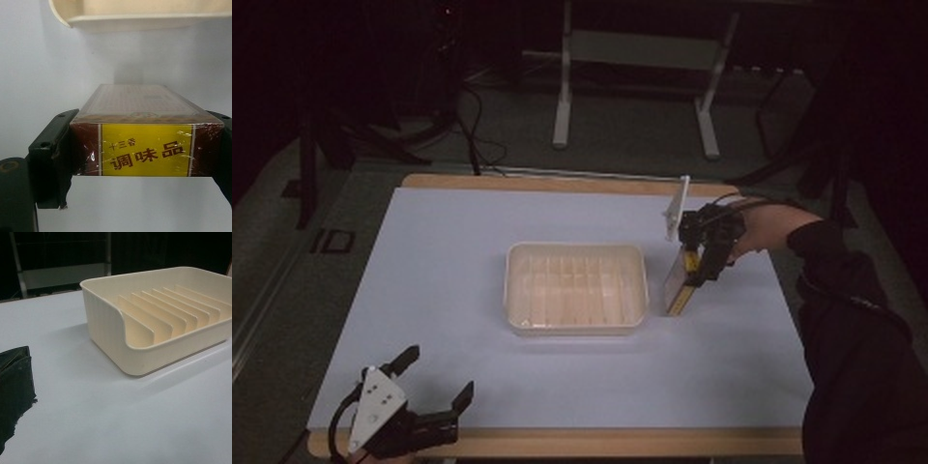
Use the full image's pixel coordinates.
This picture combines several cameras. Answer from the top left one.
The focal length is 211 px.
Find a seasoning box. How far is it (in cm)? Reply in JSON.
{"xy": [146, 140], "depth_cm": 7.9}
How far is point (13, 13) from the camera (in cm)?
21.5
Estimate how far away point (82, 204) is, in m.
0.265
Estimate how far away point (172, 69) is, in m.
0.227
